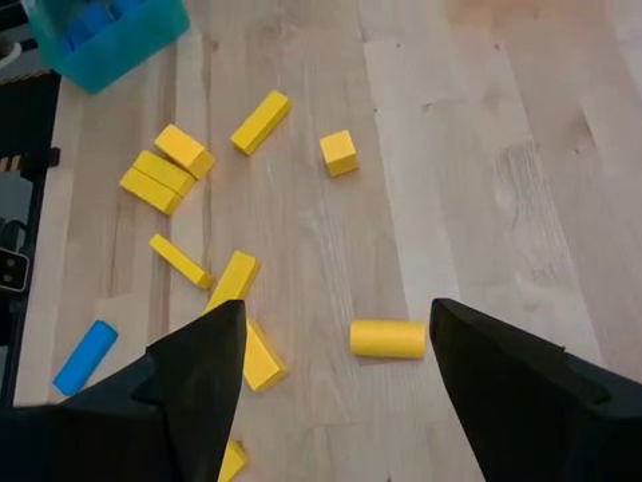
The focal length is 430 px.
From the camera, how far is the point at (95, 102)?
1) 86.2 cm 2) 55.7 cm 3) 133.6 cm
2
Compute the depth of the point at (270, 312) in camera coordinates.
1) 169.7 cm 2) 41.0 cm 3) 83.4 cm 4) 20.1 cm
2
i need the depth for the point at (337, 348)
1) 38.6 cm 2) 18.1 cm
1
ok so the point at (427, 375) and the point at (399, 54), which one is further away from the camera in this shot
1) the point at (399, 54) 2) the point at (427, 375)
1
